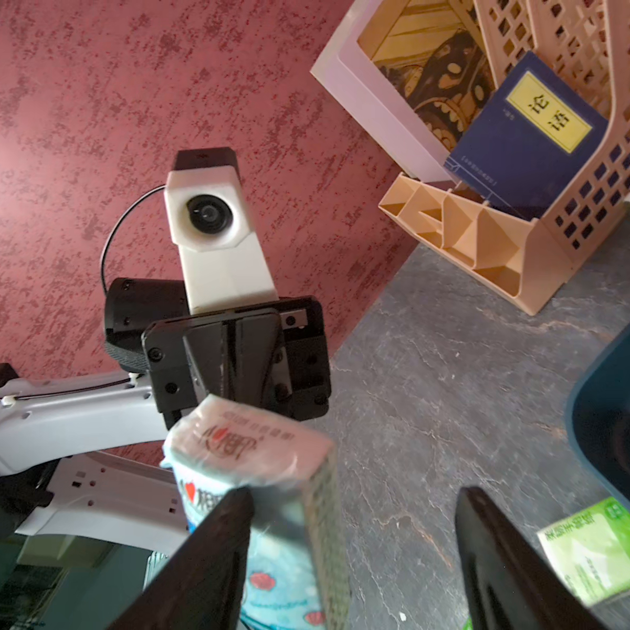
Q: After a horizontal flip of this photo, the gripper would be on which side of the dark blue book: right or left?
A: right
Q: From the camera's view, to which side is the gripper displaced from the dark blue book, right or left?
A: left
